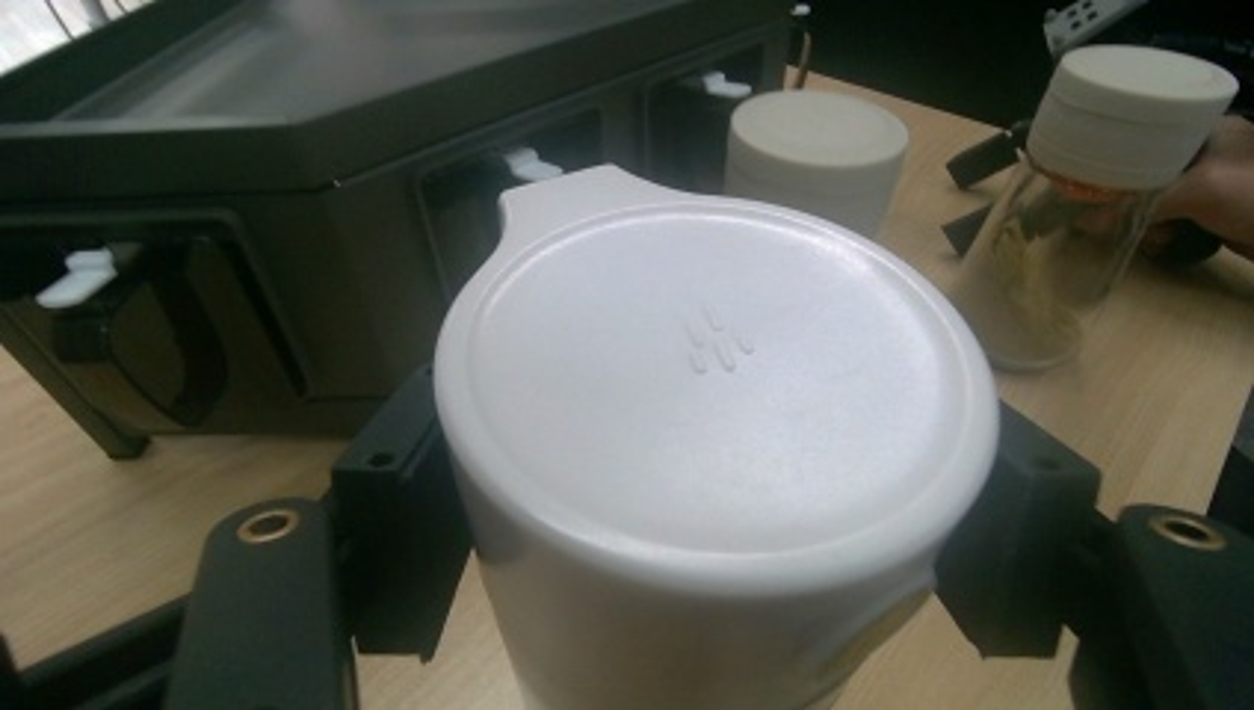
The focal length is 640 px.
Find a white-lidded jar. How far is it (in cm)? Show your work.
Position in the image: (711, 430)
Endpoints: (448, 437), (995, 437)
Size in pixels = 995 - 448 = 547 px
Actual size ≈ 5.8 cm
Distance = focal length × actual size / size in pixels = 640 × 5.8 / 547 = 6.8 cm
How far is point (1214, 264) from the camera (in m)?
0.36
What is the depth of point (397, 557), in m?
0.07
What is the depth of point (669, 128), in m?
0.27
